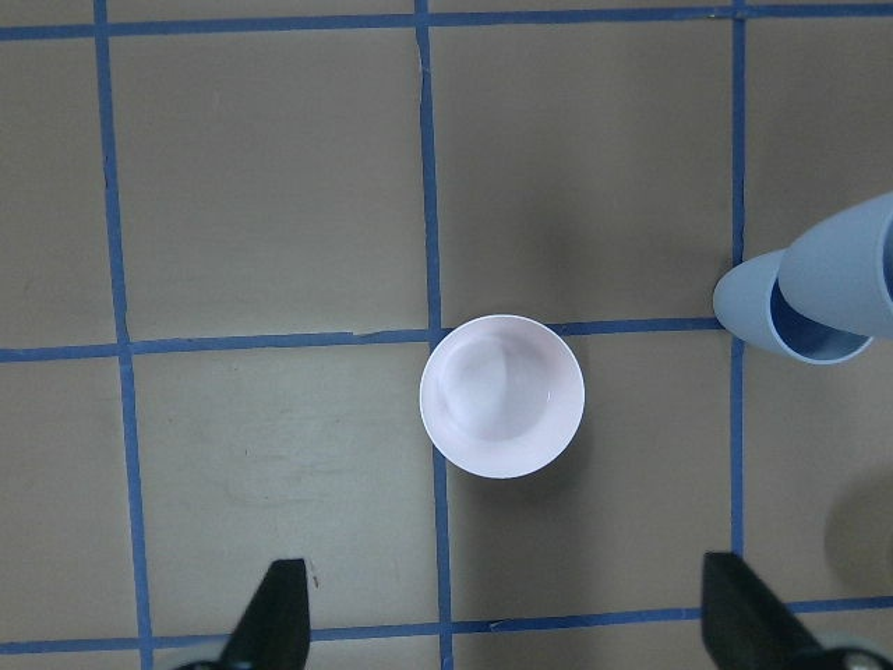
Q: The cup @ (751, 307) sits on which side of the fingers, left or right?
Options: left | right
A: right
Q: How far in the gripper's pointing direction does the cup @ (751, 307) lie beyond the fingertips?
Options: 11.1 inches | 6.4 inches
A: 11.1 inches
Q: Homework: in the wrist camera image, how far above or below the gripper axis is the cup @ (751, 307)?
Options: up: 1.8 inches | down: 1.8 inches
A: up: 1.8 inches
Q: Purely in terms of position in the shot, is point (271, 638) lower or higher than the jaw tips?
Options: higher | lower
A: lower
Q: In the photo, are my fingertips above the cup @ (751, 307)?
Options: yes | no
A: no
